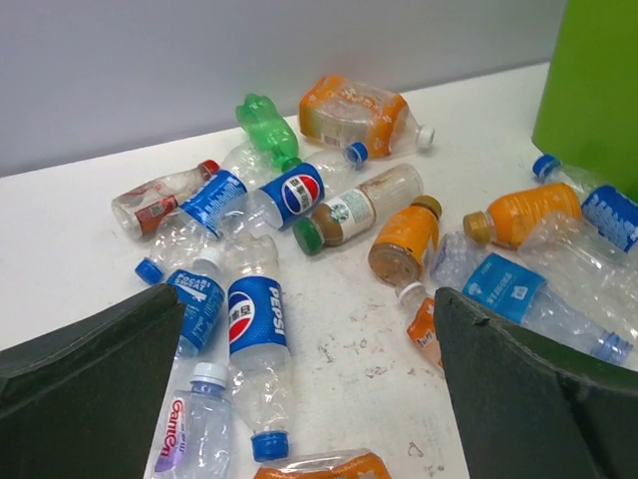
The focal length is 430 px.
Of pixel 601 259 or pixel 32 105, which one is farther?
pixel 32 105

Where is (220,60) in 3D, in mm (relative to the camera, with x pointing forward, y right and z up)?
(644, -147, 267)

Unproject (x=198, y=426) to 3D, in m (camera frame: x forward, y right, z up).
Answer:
(0.373, -0.105, -0.163)

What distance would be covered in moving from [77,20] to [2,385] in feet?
2.11

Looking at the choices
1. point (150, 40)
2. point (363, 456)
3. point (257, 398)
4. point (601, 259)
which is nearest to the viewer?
point (363, 456)

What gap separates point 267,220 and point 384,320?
192 mm

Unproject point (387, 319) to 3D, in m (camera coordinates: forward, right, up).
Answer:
(0.461, 0.073, -0.086)

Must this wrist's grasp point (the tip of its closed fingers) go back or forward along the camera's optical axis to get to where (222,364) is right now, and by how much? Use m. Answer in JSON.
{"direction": "forward", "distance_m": 0.252}

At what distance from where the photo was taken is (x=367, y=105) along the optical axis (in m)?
0.63

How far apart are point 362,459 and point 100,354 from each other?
0.27 m

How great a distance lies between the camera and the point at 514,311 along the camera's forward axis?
1.347 ft

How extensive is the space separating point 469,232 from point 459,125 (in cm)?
25.3

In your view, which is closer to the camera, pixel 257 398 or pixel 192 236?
pixel 257 398

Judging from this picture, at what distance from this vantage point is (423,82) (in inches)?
29.78

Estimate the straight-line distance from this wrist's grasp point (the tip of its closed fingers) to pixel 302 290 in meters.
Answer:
0.35

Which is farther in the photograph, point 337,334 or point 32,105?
point 32,105

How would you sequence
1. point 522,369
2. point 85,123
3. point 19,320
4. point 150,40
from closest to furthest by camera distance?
point 522,369
point 19,320
point 150,40
point 85,123

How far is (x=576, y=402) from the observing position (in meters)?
0.07

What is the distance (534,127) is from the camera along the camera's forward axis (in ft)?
2.04

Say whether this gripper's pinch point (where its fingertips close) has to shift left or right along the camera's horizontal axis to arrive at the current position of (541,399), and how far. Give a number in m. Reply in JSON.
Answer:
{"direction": "right", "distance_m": 0.044}

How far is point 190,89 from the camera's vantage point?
0.66 m

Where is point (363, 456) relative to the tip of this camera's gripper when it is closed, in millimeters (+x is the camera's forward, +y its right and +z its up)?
(168, 38, -142)

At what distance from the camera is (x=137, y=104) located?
0.66 m

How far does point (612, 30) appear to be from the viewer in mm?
451

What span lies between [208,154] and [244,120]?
8.2cm

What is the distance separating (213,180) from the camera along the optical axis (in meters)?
0.56
